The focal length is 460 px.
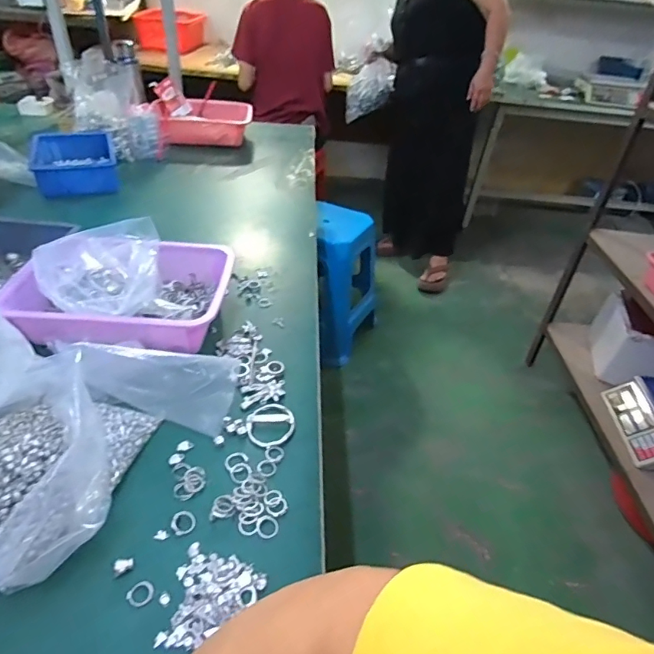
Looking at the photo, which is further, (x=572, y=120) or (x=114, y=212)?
(x=572, y=120)

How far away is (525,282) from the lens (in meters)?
2.14

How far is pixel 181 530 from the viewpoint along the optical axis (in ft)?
1.53

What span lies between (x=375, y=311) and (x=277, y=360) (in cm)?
130.7

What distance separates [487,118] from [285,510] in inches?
98.18

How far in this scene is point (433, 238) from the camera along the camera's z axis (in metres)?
2.39

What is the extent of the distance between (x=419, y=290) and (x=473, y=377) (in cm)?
51.1

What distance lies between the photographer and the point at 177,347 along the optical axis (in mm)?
652

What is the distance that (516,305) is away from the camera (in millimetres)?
1807

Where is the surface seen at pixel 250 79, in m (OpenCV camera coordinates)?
(-0.331, -1.069, 2.030)

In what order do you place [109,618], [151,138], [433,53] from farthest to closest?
[433,53] > [151,138] > [109,618]

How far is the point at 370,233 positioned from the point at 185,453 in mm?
1295

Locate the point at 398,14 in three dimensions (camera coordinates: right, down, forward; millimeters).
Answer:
(279, -1212, 1832)

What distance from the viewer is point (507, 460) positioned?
4.709ft

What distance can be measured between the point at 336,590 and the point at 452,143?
202.8cm

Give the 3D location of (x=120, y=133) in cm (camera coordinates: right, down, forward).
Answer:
(-54.8, -51.2, 124.0)

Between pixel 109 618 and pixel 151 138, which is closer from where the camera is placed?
pixel 109 618

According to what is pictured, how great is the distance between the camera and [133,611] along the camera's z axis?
0.40m

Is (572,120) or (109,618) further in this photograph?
(572,120)

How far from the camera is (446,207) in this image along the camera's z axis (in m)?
2.25

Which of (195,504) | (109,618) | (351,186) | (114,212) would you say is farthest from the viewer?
(351,186)

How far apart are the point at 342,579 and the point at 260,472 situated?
0.26 metres

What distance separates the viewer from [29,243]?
844 mm
